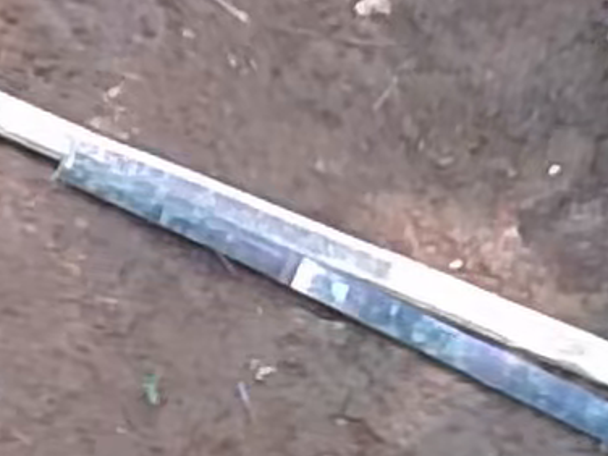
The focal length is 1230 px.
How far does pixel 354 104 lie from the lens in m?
0.89

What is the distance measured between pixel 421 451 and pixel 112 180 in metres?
0.29

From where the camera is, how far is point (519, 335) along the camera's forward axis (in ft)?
2.72

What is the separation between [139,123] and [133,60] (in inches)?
1.82

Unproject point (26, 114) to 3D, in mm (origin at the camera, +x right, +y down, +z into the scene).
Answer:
(-197, -80, 881)

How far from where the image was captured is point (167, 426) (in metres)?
0.85

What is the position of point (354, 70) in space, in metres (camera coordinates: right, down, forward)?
(0.037, -0.113, 0.890)

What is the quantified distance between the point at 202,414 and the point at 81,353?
0.320 feet

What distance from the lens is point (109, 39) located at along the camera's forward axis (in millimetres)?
926

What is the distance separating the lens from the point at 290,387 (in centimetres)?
84.7

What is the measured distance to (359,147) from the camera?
0.89 meters

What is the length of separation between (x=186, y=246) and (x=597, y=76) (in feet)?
1.03

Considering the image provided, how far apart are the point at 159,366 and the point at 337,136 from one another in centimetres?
20.7

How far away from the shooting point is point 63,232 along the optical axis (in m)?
0.88

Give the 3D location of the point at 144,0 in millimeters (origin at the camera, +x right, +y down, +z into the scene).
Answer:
(-117, -167, 921)

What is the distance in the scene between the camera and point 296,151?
890mm

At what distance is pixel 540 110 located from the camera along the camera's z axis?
0.88 metres

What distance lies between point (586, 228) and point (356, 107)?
0.18m
